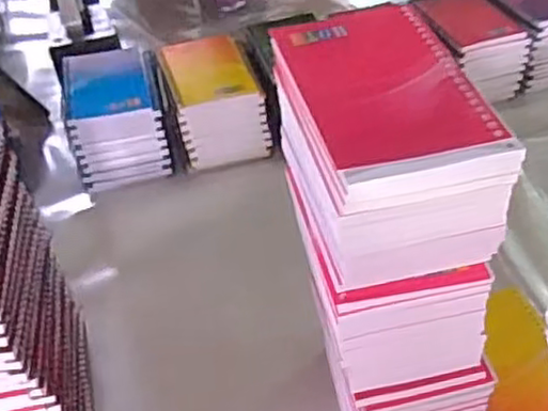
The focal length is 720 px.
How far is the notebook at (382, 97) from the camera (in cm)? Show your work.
Edges: (273, 31), (515, 179)
True size ≈ 13.7 cm
Size in the image = √((515 − 273)² + (179 − 31)²) = 284 px
Depth = focal length × true size / size in the image = 720 × 13.7 / 284 = 34.7 cm
